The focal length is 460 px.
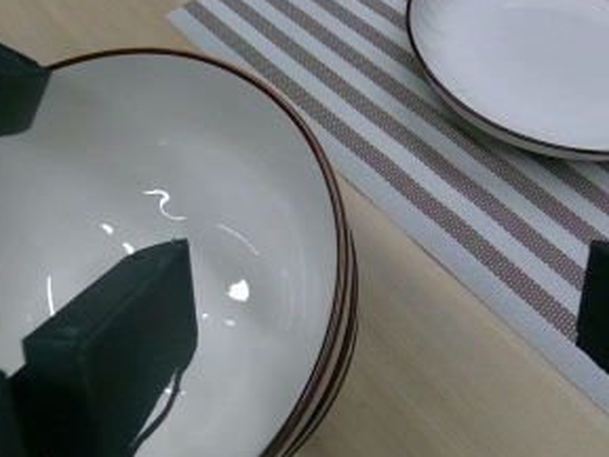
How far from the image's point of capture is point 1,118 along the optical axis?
0.10 meters

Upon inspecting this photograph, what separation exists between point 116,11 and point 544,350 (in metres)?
0.34

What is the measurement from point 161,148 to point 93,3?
25.6 centimetres

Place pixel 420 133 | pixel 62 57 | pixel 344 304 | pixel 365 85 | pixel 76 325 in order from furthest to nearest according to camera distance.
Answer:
1. pixel 62 57
2. pixel 365 85
3. pixel 420 133
4. pixel 344 304
5. pixel 76 325

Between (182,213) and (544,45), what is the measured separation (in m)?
0.24

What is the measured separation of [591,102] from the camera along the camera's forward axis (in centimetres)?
24.6

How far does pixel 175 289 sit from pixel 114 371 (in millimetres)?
19

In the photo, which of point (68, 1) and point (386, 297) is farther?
point (68, 1)

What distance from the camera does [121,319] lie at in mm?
67

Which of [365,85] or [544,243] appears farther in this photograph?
[365,85]

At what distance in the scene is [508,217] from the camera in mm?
226

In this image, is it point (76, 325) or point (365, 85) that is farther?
point (365, 85)

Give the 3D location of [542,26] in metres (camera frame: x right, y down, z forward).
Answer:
(0.151, -0.128, 0.276)

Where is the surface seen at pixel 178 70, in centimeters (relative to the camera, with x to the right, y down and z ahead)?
(-3.2, -4.1, 12.2)

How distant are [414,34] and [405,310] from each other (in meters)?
0.15

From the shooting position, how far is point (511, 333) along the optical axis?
0.20m

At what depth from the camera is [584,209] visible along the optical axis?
0.22 meters

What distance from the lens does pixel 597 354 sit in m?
0.08

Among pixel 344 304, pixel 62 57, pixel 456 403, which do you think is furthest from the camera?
pixel 62 57

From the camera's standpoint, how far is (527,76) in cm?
25.9

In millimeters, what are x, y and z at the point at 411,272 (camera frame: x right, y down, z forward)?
(53, 22, 219)

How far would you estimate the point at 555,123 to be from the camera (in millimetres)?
242
